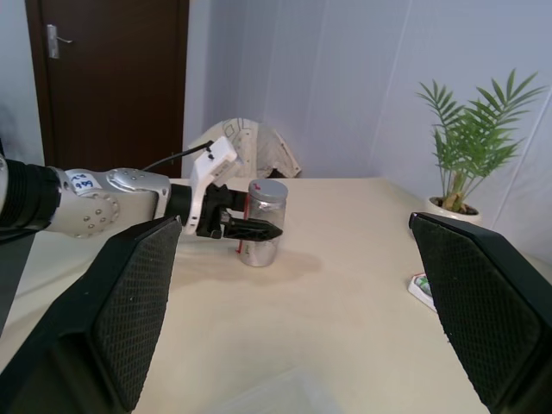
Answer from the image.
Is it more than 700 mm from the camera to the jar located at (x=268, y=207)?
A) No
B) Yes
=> A) No
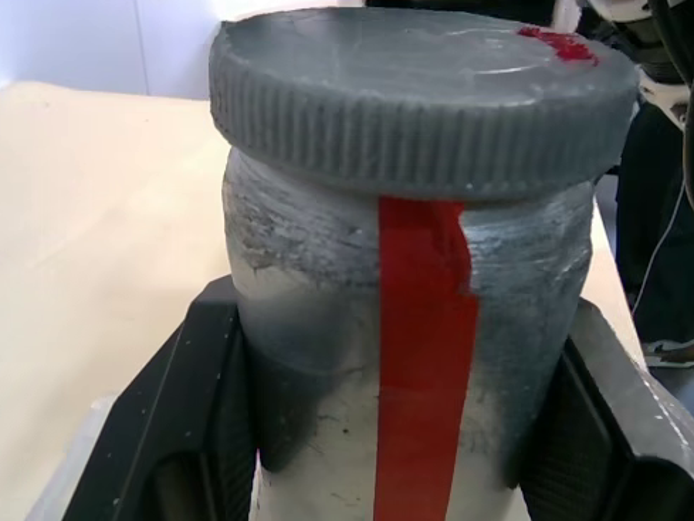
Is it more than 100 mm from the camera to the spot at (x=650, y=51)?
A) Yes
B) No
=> A) Yes
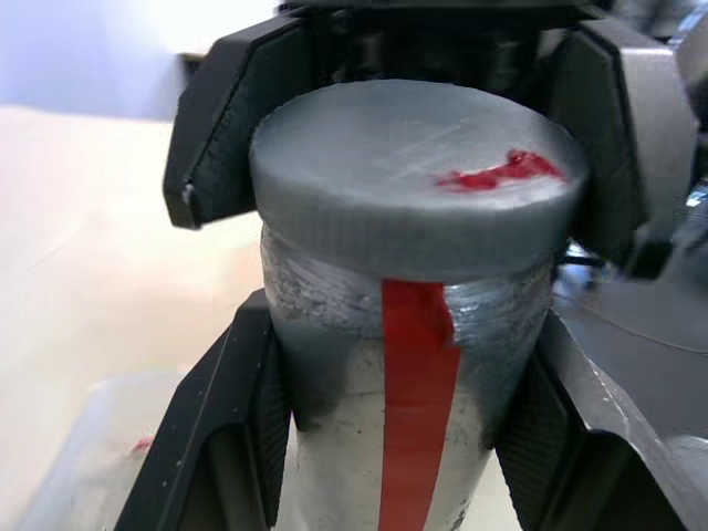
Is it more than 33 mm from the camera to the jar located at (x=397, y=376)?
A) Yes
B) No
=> A) Yes
